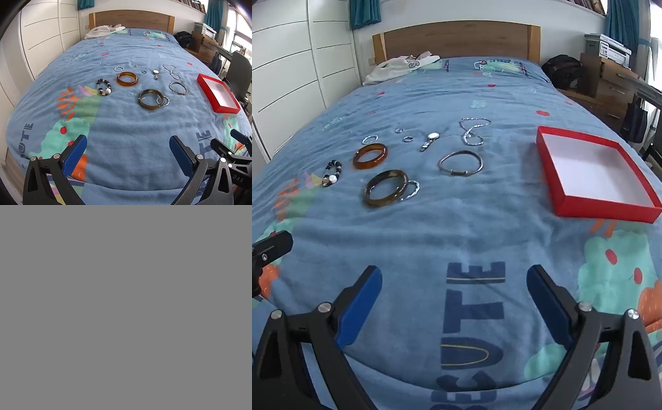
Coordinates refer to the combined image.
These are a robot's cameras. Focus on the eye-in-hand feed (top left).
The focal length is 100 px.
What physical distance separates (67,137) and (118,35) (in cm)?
132.0

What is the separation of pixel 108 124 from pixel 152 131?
0.339ft

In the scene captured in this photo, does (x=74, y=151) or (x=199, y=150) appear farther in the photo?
(x=199, y=150)

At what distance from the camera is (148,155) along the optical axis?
0.580 feet

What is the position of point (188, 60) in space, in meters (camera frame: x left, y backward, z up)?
(-0.454, -0.563, 0.351)

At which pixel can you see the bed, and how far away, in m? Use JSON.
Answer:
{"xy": [119, 126], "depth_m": 0.219}

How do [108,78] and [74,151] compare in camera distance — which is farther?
[108,78]

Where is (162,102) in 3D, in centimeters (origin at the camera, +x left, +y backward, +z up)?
(-9.7, -26.2, 1.4)

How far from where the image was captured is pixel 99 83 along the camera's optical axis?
31.7 cm

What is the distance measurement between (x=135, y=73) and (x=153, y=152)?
0.293m

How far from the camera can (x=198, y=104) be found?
262 millimetres

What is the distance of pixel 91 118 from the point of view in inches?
9.11

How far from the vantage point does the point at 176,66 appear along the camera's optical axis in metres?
0.441

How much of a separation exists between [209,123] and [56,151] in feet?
1.423

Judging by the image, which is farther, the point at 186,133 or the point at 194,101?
the point at 194,101

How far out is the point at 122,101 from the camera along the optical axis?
27.1cm

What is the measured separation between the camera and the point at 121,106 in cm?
26.0

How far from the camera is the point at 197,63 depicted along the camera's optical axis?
55.5 centimetres
